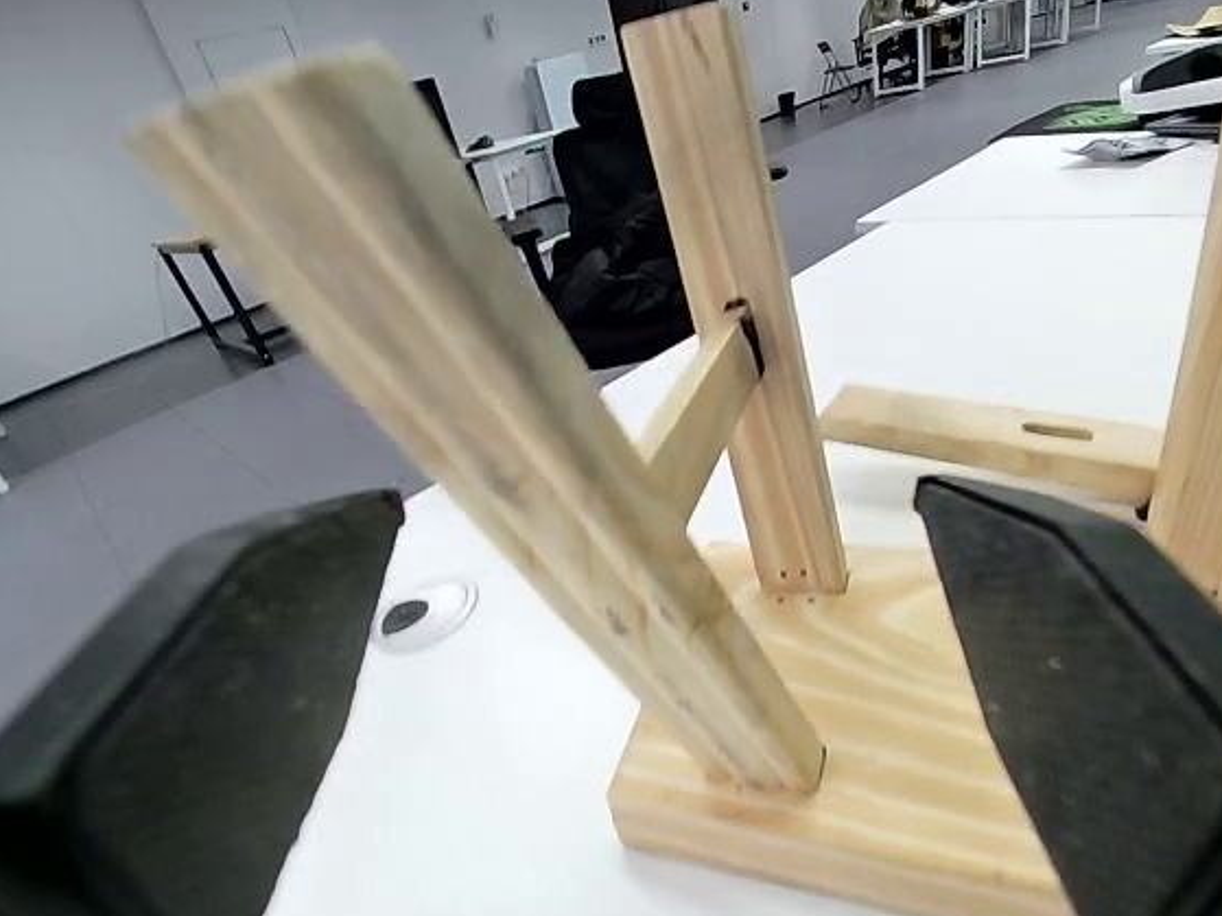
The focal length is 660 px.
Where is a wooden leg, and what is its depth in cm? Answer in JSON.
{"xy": [683, 53], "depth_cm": 18.0}
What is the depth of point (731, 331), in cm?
21.0
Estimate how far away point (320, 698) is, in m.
0.076
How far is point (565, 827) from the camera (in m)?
0.245
